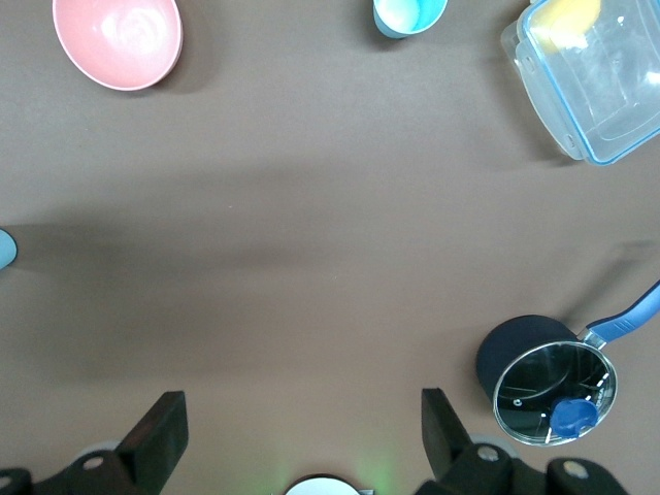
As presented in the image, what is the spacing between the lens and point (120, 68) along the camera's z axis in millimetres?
475

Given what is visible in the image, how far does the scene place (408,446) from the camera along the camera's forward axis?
2.221 feet

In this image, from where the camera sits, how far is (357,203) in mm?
548

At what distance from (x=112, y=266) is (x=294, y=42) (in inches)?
15.54

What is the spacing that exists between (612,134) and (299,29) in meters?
0.395

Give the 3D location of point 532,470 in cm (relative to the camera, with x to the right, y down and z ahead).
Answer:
(5.3, 5.9, 10.5)

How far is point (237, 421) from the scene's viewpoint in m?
0.654

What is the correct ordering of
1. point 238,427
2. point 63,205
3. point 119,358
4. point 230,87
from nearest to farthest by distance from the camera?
point 230,87
point 63,205
point 119,358
point 238,427

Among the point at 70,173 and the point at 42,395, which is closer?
the point at 70,173

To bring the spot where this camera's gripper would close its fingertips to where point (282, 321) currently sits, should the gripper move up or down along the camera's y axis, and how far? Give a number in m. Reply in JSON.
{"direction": "down", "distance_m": 0.049}

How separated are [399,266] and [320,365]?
0.660 ft

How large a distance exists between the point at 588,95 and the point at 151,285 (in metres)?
0.619

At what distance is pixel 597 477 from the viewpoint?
0.092 meters

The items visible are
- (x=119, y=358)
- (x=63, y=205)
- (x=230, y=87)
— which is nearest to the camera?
(x=230, y=87)

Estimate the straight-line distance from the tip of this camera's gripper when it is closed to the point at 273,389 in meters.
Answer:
0.507

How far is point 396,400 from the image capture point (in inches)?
25.49

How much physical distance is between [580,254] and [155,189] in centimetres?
60.8

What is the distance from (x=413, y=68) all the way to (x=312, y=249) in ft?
0.882

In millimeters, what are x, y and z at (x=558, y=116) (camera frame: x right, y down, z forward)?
(260, -153, 455)

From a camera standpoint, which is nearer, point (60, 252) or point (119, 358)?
point (60, 252)

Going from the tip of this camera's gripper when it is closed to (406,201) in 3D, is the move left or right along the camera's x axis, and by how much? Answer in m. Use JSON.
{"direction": "right", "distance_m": 0.113}

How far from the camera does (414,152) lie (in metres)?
0.528

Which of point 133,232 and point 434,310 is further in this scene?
point 434,310

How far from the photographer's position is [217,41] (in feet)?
1.588

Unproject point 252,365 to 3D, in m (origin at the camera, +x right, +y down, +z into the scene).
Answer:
(-0.125, 0.182, 0.622)

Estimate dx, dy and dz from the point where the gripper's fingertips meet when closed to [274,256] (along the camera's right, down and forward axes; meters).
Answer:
(-0.071, -0.050, 0.404)

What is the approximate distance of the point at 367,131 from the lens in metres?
0.519
